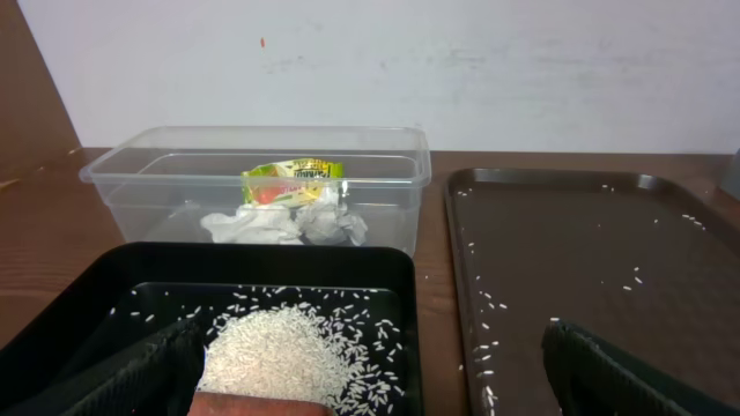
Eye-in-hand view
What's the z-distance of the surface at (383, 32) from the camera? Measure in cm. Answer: 52.9
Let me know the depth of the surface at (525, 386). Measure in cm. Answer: 25.6
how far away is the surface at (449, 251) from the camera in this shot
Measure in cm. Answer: 38.7
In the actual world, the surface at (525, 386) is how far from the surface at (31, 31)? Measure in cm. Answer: 79.4
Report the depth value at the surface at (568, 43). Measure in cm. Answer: 51.8
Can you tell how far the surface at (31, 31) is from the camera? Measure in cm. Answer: 56.3
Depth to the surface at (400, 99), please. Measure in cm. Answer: 57.5
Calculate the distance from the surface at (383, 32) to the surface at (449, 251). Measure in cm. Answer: 33.1
